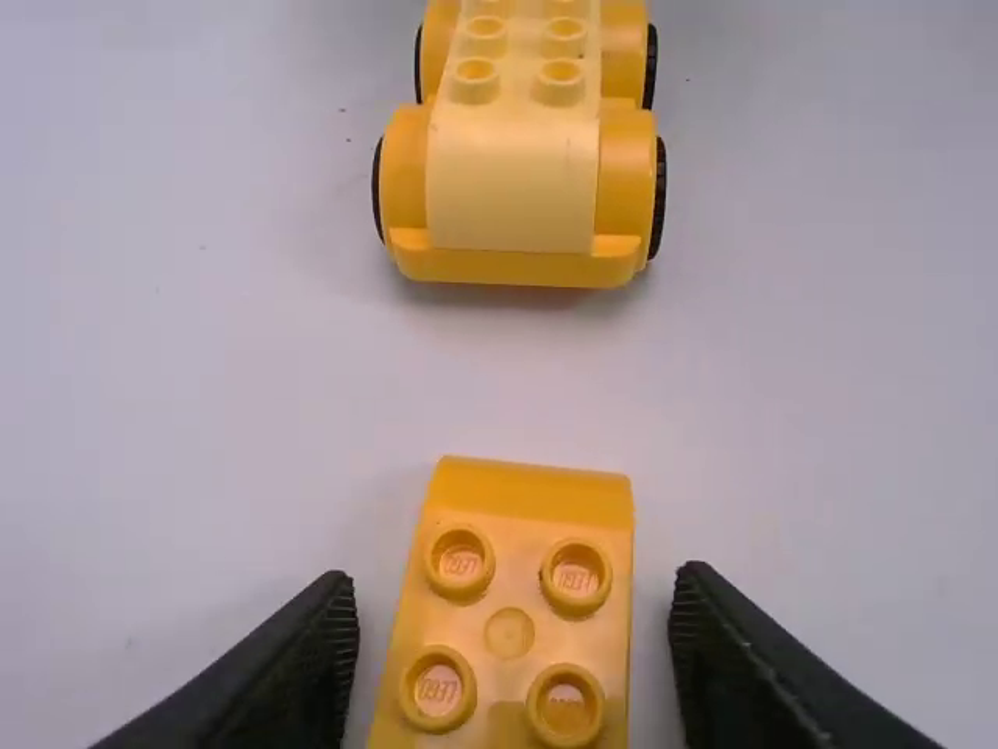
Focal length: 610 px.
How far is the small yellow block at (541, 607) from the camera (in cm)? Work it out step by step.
True span ≈ 3.1 cm
Opposite edges: (400, 602), (630, 611)
Span in the image = √((630 - 400)² + (611 - 602)²) = 230 px
Distance from the camera = focal length · true span / span in the image = 610 · 3.1 / 230 = 8.2 cm
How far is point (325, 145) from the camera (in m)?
0.172
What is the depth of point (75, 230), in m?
0.156
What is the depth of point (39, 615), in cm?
10.3
